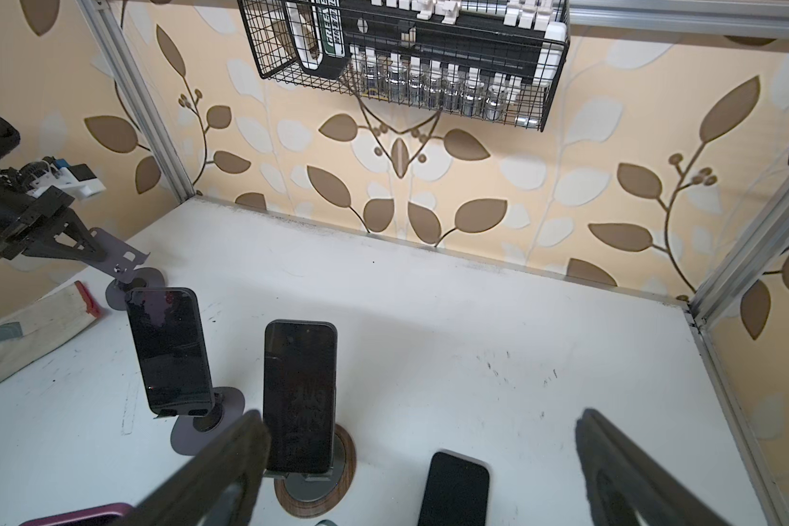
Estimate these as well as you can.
Prompt: Judging by the image, how wide do you think the phone seen at (x=300, y=345) is?
Response: 7.1 centimetres, roughly.

Prompt: Distance of the phone seen at (x=300, y=345) from the lens?
Response: I'd say 31.7 centimetres.

Prompt: how long is the phone seen at (x=300, y=345) actually, not in the image
Response: About 14.5 centimetres, I think.

